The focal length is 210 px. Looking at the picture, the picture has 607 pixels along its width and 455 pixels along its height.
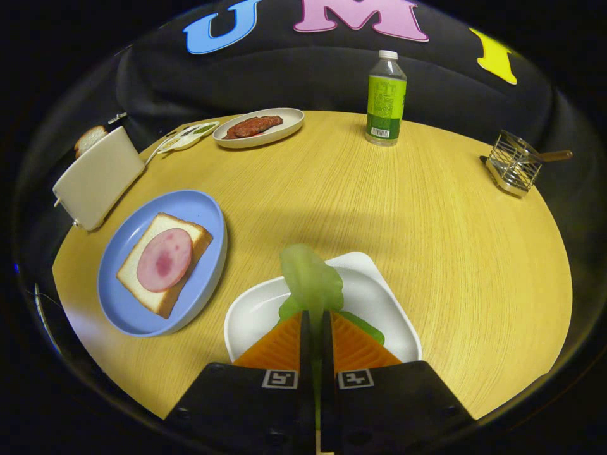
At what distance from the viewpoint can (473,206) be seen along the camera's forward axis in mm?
220

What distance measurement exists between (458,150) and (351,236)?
0.37 metres

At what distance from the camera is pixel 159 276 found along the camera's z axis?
0.526ft

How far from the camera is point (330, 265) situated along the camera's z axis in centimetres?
17.2

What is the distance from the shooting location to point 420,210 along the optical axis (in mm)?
222

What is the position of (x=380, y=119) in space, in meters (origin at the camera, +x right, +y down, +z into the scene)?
(0.121, -0.207, 0.281)

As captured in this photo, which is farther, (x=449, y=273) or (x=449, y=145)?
(x=449, y=145)

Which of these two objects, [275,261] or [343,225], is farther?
[343,225]

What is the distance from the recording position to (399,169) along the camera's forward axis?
278 millimetres

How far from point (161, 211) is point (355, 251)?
0.26 m

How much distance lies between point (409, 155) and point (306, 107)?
1.291 ft

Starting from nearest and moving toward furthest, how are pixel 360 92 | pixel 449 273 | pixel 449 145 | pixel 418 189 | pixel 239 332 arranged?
pixel 239 332 < pixel 449 273 < pixel 418 189 < pixel 449 145 < pixel 360 92

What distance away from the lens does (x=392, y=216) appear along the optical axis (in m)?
0.22

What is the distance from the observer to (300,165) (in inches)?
11.71

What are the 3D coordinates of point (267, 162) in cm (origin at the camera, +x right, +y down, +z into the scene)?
(-5.9, -12.0, 31.5)

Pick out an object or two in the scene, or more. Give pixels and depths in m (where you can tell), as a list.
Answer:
- white toaster (97, 177)
- small dish (186, 137): 0.441 m
- white tray (386, 297): 0.148 m
- green-labelled bottle (386, 97): 0.241 m
- wire rack (513, 165)
- bread slice (90, 139)

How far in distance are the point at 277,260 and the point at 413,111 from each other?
1.925ft

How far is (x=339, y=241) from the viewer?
0.20 meters
